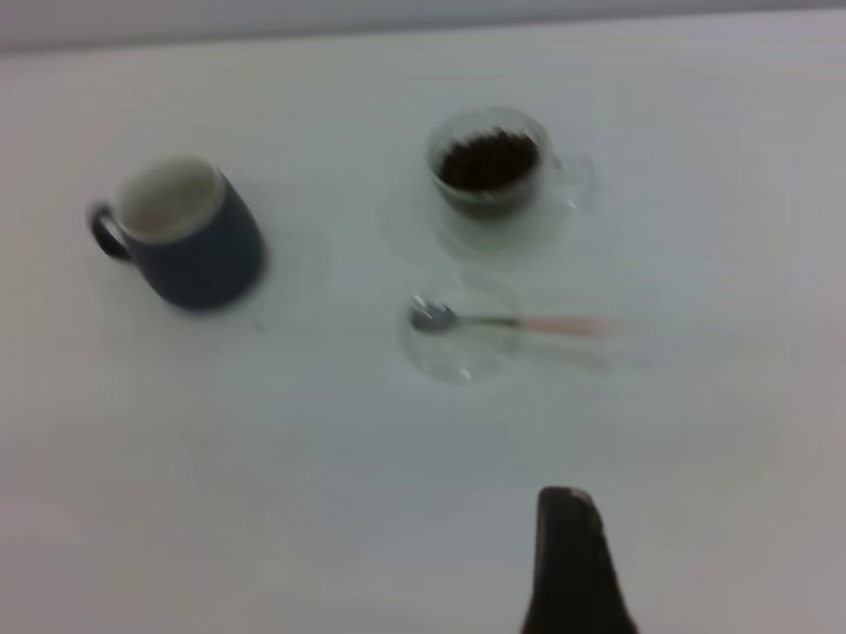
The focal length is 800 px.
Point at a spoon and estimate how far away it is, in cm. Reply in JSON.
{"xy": [430, 316], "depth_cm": 56.5}
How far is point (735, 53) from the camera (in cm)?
65.4
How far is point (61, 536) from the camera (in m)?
0.518
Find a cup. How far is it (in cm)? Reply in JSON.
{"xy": [180, 223], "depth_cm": 56.7}
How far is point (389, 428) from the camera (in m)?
0.524
